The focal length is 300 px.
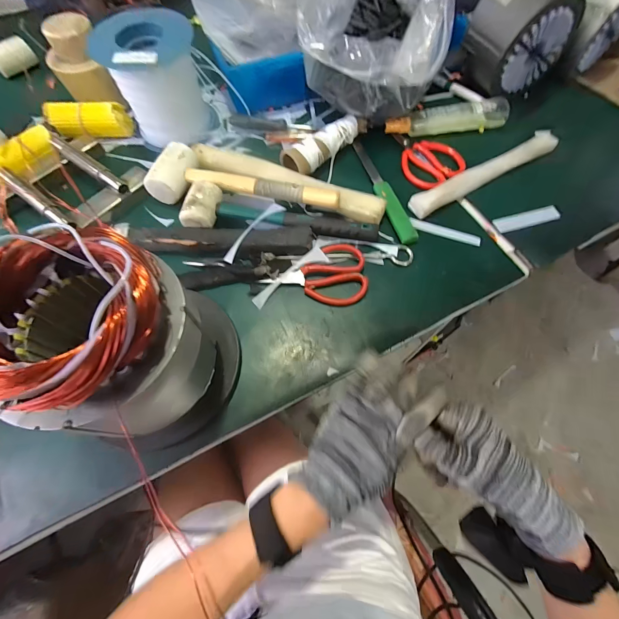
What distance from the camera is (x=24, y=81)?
0.654m

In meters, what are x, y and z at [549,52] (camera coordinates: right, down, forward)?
(0.416, -0.446, 0.524)

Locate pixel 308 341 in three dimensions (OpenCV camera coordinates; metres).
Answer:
(-0.001, 0.042, 0.392)

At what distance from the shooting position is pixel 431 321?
407 millimetres

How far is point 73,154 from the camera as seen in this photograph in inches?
18.76

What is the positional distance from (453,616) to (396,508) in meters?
0.141

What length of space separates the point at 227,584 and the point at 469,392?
1.082 meters

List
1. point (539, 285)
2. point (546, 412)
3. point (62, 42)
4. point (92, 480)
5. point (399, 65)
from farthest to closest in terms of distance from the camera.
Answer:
point (539, 285) > point (546, 412) > point (62, 42) > point (399, 65) > point (92, 480)

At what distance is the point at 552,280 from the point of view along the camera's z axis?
1.194m

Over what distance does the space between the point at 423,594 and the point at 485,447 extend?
36.8cm

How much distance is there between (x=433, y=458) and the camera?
0.253 m

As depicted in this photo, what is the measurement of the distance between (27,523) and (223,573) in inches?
8.69

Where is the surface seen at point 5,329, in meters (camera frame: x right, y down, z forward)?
(-0.234, 0.015, 0.232)

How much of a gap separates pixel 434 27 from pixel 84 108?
0.557m

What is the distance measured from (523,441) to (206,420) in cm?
109.9

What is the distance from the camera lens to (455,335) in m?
1.142

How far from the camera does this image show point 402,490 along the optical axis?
1039 millimetres

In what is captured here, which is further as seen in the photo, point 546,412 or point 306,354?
point 546,412

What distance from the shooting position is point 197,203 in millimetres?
436

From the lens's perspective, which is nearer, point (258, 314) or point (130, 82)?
point (258, 314)

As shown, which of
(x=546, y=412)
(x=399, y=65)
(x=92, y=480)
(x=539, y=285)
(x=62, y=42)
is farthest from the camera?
(x=539, y=285)

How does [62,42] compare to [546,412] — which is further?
[546,412]

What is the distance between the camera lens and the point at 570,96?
2.063 feet
